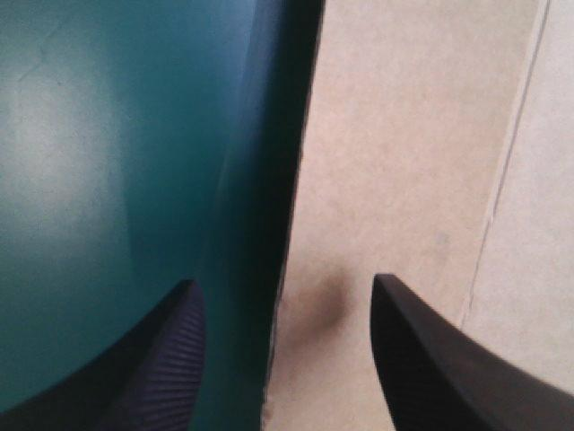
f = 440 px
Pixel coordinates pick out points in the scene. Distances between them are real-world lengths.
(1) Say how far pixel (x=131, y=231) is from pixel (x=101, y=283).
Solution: 19mm
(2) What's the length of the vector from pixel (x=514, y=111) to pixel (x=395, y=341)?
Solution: 108mm
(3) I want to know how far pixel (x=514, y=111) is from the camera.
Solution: 164mm
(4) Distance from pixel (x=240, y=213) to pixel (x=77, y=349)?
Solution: 68mm
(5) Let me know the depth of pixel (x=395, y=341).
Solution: 99mm
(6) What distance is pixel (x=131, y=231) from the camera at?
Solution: 141mm
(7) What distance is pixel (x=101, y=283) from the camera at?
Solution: 142mm
